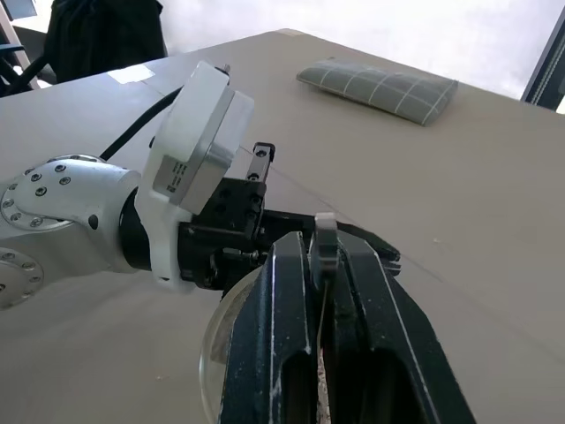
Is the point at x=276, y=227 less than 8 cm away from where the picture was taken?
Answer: Nope.
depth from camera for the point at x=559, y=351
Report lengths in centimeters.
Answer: The point at x=559, y=351 sits about 22.0 cm away.
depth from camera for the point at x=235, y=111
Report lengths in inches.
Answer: 5.4 in from the camera.
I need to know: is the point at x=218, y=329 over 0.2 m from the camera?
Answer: Nope.
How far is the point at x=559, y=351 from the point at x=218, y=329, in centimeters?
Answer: Estimated: 22.1 cm.
